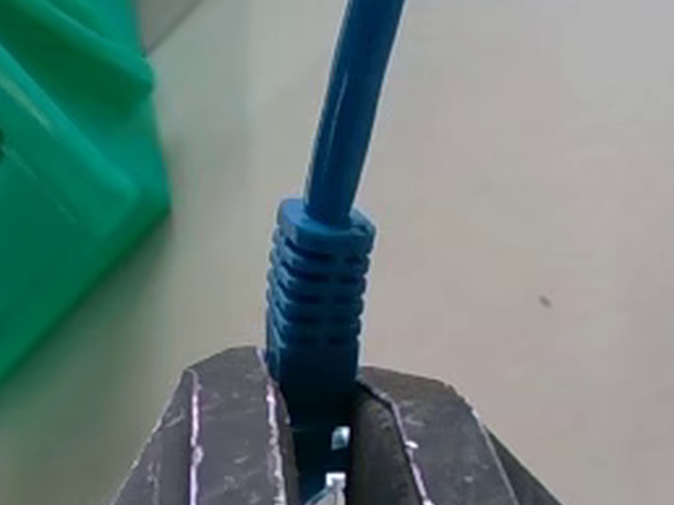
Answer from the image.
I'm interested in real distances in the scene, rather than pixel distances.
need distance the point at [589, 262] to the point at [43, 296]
14.0 centimetres

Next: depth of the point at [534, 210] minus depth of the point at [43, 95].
-6.2 centimetres

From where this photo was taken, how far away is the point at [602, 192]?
16.3 centimetres

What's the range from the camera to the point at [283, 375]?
8.5 centimetres

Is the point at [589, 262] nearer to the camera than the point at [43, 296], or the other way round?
the point at [589, 262]

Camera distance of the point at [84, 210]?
23.2 centimetres

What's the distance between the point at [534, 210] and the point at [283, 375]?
9.5 centimetres

